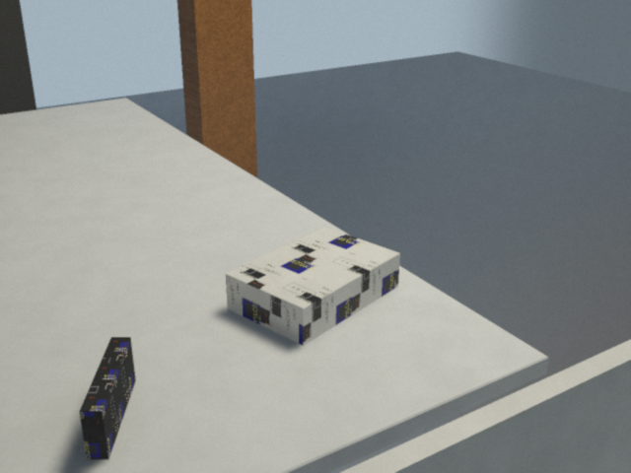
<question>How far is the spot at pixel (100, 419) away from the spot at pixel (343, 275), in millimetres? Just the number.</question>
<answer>417</answer>
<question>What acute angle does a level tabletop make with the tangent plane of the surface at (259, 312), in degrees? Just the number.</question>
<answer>90</answer>
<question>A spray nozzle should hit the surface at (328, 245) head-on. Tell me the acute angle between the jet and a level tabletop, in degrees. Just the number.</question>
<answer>90</answer>
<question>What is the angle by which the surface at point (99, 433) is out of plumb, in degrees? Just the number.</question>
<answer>0</answer>
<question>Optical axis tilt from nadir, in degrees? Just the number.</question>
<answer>65</answer>
